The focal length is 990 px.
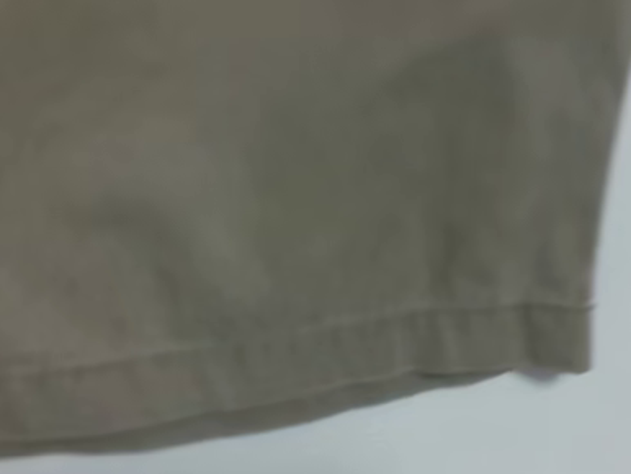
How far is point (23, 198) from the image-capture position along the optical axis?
0.781 ft

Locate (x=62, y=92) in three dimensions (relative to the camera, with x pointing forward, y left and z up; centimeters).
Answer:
(23.4, 5.9, 3.4)

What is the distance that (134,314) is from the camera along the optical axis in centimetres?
25.3

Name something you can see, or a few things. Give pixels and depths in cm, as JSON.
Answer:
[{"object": "stitched hem", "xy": [267, 362], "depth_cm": 26.8}]

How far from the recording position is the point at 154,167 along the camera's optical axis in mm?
244

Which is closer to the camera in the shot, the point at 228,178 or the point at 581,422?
the point at 228,178

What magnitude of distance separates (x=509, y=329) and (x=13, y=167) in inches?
5.59

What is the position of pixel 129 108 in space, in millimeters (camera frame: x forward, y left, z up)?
(239, 45, 31)

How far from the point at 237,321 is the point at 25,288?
5.4 cm

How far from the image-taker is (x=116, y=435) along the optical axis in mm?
268

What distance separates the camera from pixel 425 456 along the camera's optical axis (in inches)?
11.76

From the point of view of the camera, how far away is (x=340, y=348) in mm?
273

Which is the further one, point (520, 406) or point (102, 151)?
point (520, 406)

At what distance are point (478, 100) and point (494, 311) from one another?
61 millimetres

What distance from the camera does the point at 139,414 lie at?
0.263 metres

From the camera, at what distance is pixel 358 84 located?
0.820 feet

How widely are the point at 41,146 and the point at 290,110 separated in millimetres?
61
